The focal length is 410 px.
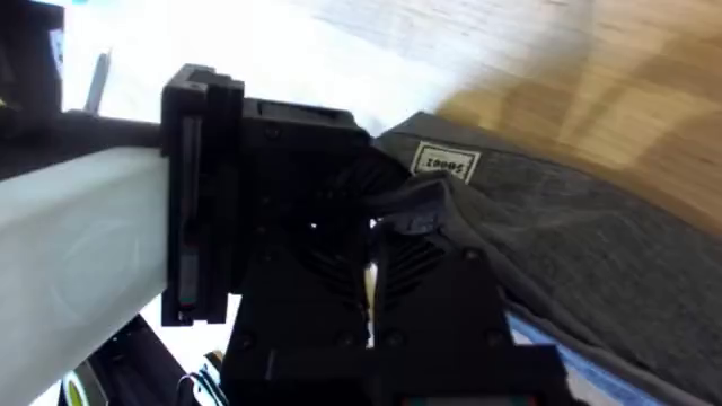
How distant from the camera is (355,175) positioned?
195mm

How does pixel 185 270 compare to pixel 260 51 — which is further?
pixel 260 51

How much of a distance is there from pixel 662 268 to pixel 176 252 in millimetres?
215

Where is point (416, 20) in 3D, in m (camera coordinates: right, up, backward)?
(0.033, 0.116, -0.271)

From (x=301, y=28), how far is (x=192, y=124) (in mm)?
213

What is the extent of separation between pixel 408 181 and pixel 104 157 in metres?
0.13

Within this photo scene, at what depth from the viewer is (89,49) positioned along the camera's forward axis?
57.1 centimetres

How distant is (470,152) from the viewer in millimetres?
222

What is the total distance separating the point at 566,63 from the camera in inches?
8.72

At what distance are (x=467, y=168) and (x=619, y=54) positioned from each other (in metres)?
0.09

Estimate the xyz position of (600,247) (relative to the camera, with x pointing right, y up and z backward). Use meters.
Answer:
(0.110, -0.024, -0.194)

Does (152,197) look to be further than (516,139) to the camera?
No

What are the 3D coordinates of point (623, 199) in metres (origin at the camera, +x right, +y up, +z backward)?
(0.130, -0.001, -0.208)

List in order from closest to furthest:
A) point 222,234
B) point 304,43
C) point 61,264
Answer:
1. point 61,264
2. point 222,234
3. point 304,43

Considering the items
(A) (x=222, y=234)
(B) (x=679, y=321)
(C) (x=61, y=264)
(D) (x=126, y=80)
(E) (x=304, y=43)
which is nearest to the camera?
(C) (x=61, y=264)

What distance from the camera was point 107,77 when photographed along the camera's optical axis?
54.9cm

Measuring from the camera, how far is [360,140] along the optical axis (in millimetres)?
195

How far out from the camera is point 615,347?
177 mm

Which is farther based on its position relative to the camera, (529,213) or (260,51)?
(260,51)

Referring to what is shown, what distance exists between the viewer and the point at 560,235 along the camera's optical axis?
0.632 feet

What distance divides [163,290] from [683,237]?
0.782 feet

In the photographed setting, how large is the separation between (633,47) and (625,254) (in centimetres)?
10.1

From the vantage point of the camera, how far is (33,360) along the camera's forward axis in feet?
0.35
